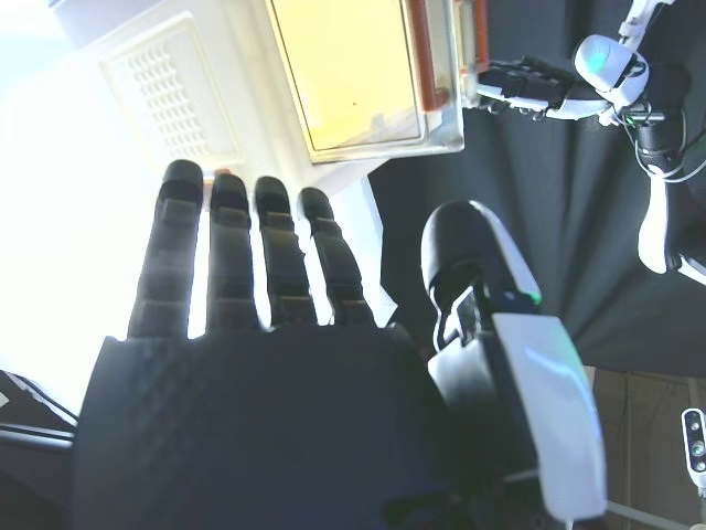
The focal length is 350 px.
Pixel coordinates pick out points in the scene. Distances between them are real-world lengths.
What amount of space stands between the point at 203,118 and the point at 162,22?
49 mm

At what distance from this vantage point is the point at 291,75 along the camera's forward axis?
0.195m

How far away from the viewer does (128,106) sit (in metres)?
0.216

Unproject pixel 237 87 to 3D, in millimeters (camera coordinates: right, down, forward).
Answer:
(-62, -104, 181)

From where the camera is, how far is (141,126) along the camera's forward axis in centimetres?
22.2

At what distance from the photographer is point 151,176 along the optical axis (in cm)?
24.8

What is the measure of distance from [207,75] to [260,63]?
3.1 cm

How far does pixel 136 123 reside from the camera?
0.222 metres

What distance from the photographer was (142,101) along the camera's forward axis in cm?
20.8

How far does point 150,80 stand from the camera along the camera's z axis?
0.648 feet

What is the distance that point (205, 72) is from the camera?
0.182 meters

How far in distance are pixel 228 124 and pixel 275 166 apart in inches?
1.34

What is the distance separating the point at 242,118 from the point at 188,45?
4.4cm

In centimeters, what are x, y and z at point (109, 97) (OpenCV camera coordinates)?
(-15.9, -12.1, 21.7)

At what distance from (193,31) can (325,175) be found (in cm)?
10.5

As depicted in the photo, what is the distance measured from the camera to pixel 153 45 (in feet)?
0.602

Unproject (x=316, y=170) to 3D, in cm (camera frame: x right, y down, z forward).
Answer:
(-2.5, -7.4, 22.9)
